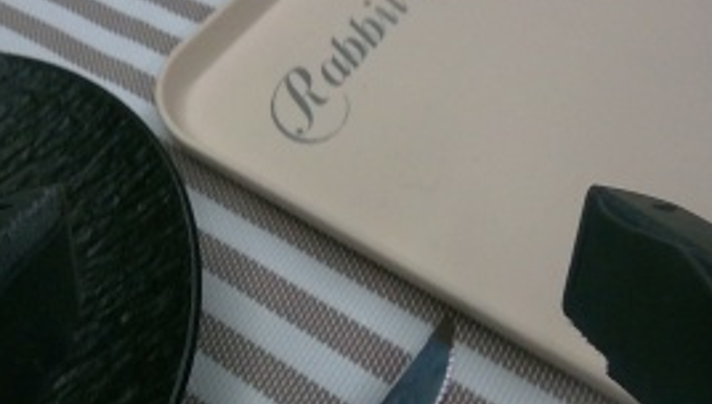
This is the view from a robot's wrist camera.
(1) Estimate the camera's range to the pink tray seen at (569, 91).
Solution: 228 mm.
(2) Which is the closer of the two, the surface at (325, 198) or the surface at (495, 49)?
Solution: The surface at (325, 198).
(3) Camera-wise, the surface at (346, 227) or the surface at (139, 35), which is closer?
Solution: The surface at (346, 227).
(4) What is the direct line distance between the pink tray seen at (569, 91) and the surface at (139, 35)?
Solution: 173 mm.
